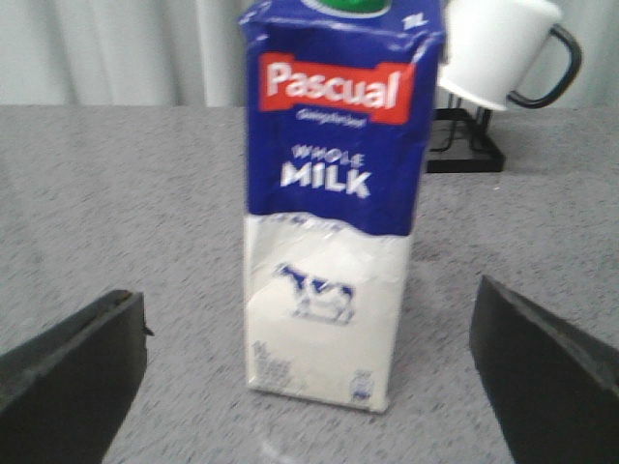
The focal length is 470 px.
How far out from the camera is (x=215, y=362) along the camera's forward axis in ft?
0.920

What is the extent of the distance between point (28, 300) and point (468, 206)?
13.75 inches

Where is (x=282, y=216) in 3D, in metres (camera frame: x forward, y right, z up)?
(0.201, -0.012, -0.002)

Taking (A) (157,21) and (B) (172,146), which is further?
(A) (157,21)

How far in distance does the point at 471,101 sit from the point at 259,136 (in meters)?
0.261

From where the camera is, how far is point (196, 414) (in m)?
0.252

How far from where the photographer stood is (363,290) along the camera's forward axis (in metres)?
0.207

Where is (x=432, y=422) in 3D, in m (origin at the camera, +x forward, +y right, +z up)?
(0.247, 0.063, -0.110)

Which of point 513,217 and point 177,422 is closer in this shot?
point 177,422

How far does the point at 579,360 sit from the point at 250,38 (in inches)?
5.58

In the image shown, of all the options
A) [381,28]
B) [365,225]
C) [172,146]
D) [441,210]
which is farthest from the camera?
[172,146]

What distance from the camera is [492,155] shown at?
484 mm

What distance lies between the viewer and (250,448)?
23.7 cm

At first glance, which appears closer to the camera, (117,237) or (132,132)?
(117,237)

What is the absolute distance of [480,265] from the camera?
1.153 ft

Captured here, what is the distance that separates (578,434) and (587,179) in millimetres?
451

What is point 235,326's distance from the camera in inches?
11.95

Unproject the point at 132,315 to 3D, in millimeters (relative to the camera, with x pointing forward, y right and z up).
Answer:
(91, -34, -20)

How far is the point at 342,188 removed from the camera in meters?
0.188

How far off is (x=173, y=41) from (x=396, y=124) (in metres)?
0.503

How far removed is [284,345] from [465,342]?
12.2cm

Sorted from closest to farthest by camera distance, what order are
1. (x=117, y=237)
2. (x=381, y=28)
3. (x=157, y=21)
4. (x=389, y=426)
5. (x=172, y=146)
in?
(x=381, y=28)
(x=389, y=426)
(x=117, y=237)
(x=172, y=146)
(x=157, y=21)

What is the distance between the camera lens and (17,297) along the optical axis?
1.074ft
